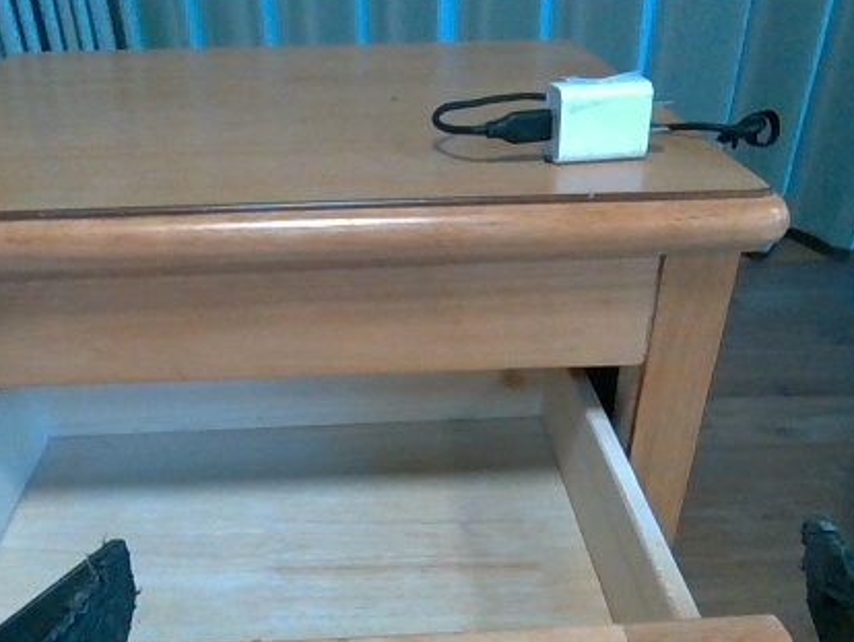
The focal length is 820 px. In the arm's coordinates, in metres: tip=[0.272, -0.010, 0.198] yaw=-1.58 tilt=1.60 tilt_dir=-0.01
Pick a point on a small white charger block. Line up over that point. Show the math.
Small white charger block: at (601, 116)
Spot straight below the gripper: below the picture
Gap right in the picture ≈ 0.094 m
Gap up in the picture ≈ 0.337 m
Picture right, in the arm's axes = (cos(yaw), sin(yaw)) = (cos(-1.58), sin(-1.58)) = (-0.009, -1.000)
Picture up, in the arm's axes = (-sin(yaw), cos(yaw)) = (1.000, -0.009)
Move = gap right × picture right + gap up × picture up = 0.094 × (-0.009, -1.000) + 0.337 × (1.000, -0.009) = (0.336, -0.097) m
Target = tip + move = (0.272, -0.010) + (0.336, -0.097) = (0.608, -0.107) m
Distance to move = √(0.336² + (-0.097)²) = 0.350 m
Lined up before the move (within 0.02 m)? 0.350 ≥ 0.02, so no
